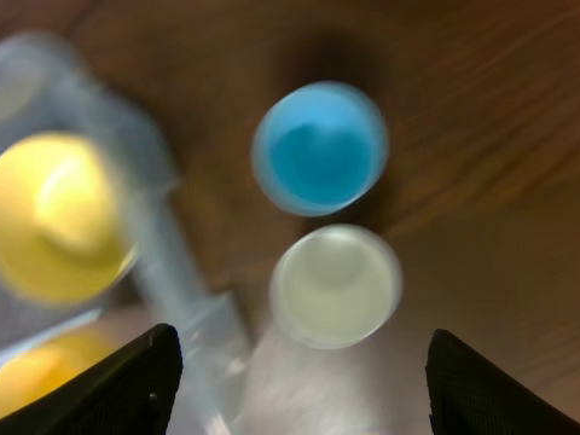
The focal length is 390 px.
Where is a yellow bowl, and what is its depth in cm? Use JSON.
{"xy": [56, 254], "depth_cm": 31.4}
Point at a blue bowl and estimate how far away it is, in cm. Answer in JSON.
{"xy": [319, 152], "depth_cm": 27.4}
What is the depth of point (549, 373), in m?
0.326
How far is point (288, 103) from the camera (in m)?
0.246
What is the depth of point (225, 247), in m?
0.339
